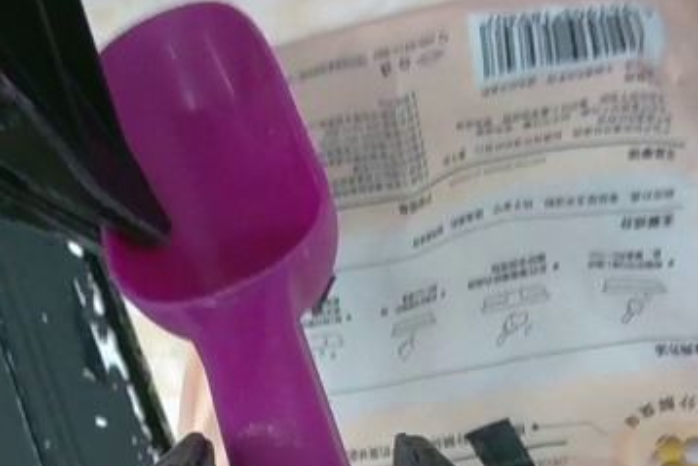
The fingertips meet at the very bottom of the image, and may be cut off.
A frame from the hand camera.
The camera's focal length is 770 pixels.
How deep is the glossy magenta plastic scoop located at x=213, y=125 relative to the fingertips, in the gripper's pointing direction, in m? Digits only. 0.110
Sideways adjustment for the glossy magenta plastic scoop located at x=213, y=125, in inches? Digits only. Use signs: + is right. -1.1
